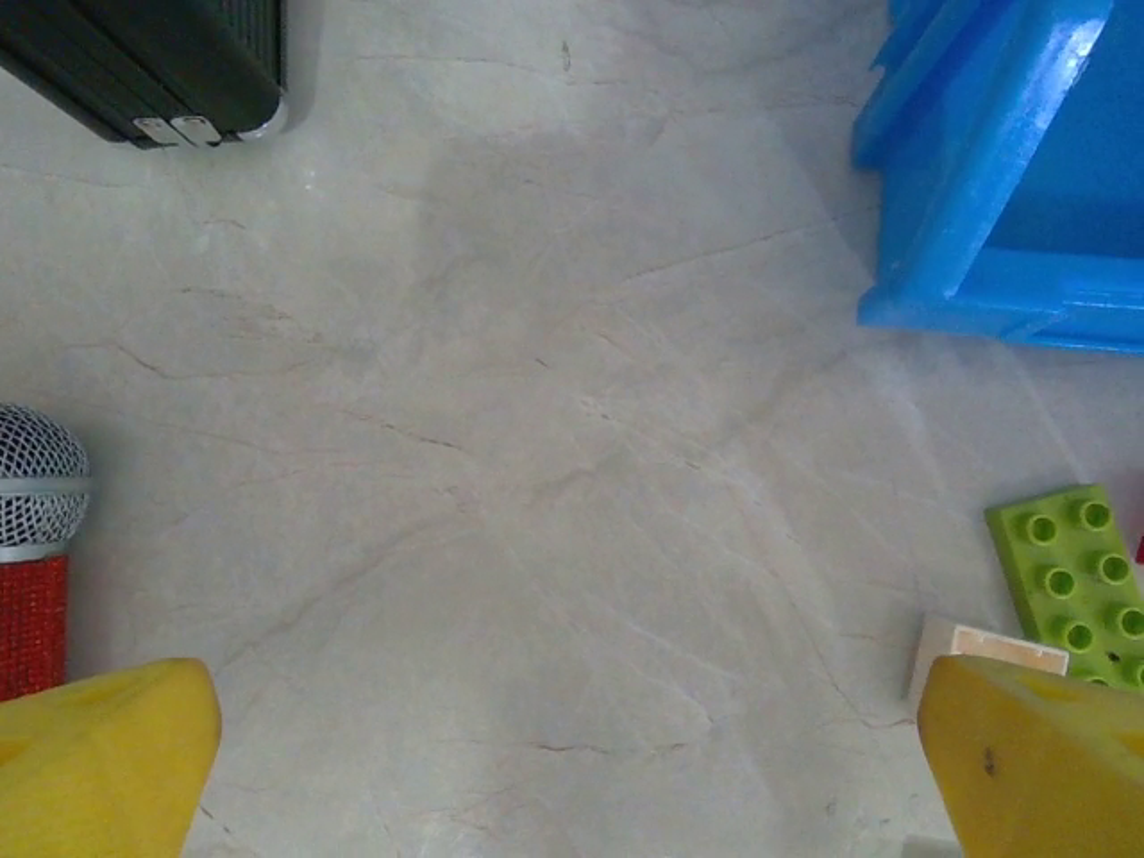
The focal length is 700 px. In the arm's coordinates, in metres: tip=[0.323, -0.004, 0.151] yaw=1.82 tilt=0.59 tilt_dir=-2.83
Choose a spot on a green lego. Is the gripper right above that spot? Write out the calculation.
Green lego: pixel (1078, 581)
Where the gripper would land: (582, 598)
Gap right in the image ≈ 0.147 m
Gap up in the image ≈ 0.004 m
Image right, in the arm's axes = (cos(yaw), sin(yaw)) = (cos(1.82), sin(1.82)) = (-0.247, 0.969)
Image up, in the arm's axes = (-sin(yaw), cos(yaw)) = (-0.969, -0.247)
Move = gap right * image right + gap up * image up = 0.147 * (-0.247, 0.969) + 0.004 * (-0.969, -0.247) = (-0.040, 0.141) m
Goal = tip + move = (0.323, -0.004) + (-0.040, 0.141) = (0.283, 0.137) m
Length of the move = sqrt((-0.040)^2 + 0.141^2) = 0.147 m
Lined up (within 0.02 m)? 0.147 >= 0.02, so no
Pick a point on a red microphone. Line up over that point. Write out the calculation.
Red microphone: pixel (36, 537)
Where the gripper would land: (582, 598)
Gap right in the image ≈ -0.161 m
Gap up in the image ≈ 0.020 m
Image right, in the arm's axes = (cos(yaw), sin(yaw)) = (cos(1.82), sin(1.82)) = (-0.247, 0.969)
Image up, in the arm's axes = (-sin(yaw), cos(yaw)) = (-0.969, -0.247)
Move = gap right * image right + gap up * image up = -0.161 * (-0.247, 0.969) + 0.020 * (-0.969, -0.247) = (0.020, -0.161) m
Goal = tip + move = (0.323, -0.004) + (0.020, -0.161) = (0.343, -0.165) m
Length of the move = sqrt(0.020^2 + (-0.161)^2) = 0.162 m
Lined up before the move (within 0.02 m)? 0.162 >= 0.02, so no
